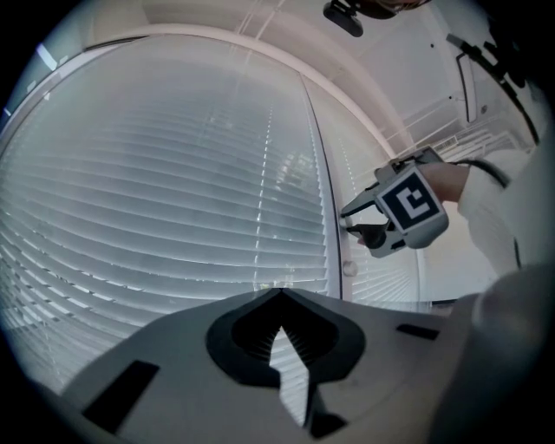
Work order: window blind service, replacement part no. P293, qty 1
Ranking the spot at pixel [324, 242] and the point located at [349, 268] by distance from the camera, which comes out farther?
The spot at pixel [324, 242]
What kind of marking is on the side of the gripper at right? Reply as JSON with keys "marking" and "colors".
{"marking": "square fiducial-style tag", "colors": ["black", "white"]}
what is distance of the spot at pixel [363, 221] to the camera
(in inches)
15.4 inches
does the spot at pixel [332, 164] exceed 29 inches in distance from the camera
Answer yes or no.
No
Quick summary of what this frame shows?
A fisheye wrist-camera view of a window covered by white slatted blinds, with a person's hand at right working a gripper that has a black-and-white square tag on it.
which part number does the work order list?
P293
